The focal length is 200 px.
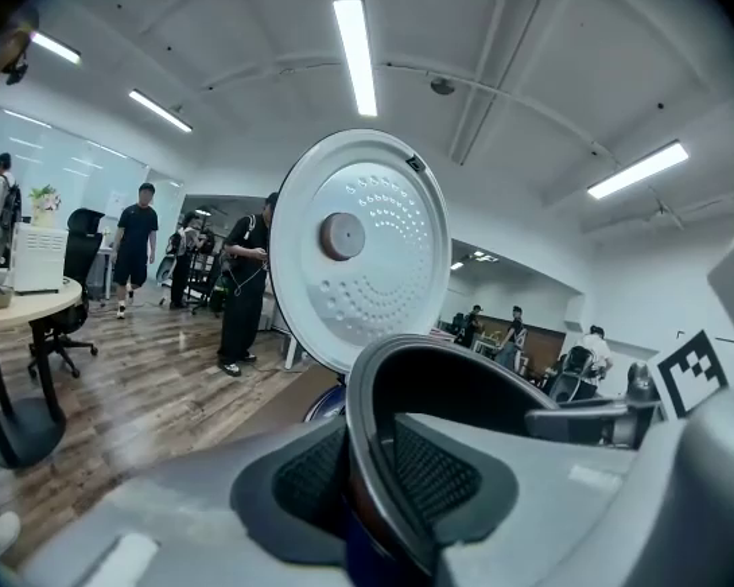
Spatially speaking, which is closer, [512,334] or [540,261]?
[540,261]

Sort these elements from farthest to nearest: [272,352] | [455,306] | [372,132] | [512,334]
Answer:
[455,306] → [512,334] → [272,352] → [372,132]

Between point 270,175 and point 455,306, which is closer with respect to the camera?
point 270,175

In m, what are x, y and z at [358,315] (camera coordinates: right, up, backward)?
(-0.008, -0.023, -0.206)

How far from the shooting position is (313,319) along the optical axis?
0.534 ft

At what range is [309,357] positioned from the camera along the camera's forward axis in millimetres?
2392

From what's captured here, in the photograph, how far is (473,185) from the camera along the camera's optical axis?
2.669 m

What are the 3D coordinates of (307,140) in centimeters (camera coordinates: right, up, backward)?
(-100.2, 262.9, -302.4)

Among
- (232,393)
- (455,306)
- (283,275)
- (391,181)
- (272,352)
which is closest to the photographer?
(283,275)

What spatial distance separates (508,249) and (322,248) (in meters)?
3.250

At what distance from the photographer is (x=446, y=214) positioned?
27.2 cm

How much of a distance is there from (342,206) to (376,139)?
7.8cm

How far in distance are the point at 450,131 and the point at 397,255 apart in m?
3.179

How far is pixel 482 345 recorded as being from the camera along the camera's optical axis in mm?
4247

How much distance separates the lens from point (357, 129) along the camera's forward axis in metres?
0.157

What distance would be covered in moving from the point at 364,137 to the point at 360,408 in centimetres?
21.4

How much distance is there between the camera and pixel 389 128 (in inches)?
104.28

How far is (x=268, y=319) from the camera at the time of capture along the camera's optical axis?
2.928 m

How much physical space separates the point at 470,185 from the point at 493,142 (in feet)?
2.304

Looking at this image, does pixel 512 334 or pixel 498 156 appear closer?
pixel 498 156

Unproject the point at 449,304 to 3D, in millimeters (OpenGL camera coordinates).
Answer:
(2308, -299, -5468)

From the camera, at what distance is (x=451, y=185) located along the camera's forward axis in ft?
8.931

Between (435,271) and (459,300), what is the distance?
18.711 ft
